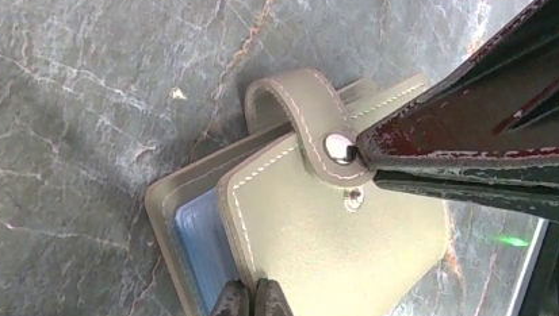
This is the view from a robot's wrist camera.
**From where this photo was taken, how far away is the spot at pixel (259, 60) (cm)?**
17.8cm

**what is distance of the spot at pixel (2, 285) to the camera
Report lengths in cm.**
12.0cm

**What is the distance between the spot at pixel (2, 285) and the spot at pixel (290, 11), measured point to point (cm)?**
11.7cm

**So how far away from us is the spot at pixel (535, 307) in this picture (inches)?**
12.4in

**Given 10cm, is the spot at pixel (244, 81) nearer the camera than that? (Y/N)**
N

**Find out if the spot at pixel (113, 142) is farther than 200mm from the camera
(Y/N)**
N

